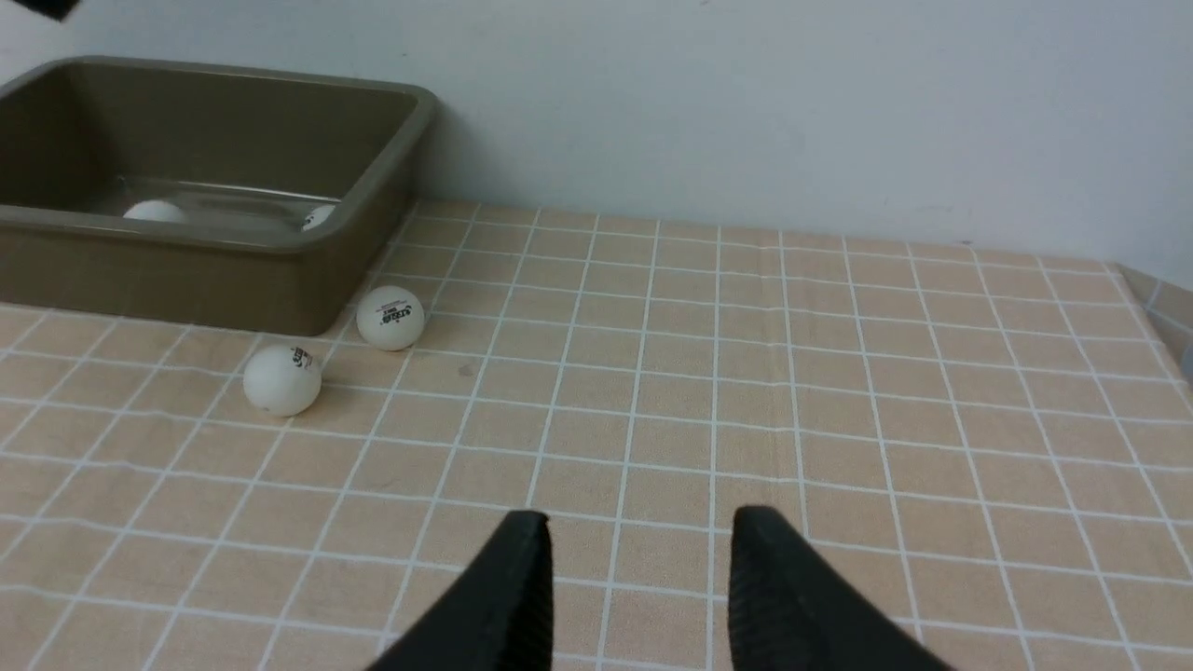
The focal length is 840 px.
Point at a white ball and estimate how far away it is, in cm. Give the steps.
Location: (283, 374)
Edges: (282, 345), (282, 416)
Size in pixels = 416 - 345 = 71 px
Actual size ≈ 3.9 cm
Depth = focal length * actual size / size in pixels = 840 * 3.9 / 71 = 46.1 cm
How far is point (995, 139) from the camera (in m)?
0.60
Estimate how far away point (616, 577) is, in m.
0.41
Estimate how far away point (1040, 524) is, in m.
0.44
